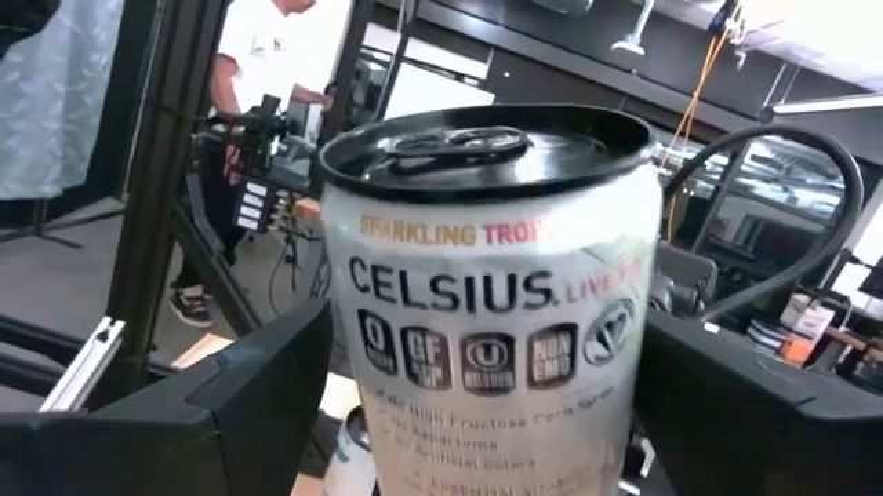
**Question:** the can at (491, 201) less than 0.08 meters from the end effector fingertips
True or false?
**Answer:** true

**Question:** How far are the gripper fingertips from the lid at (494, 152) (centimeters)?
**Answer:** approx. 4.8 centimeters

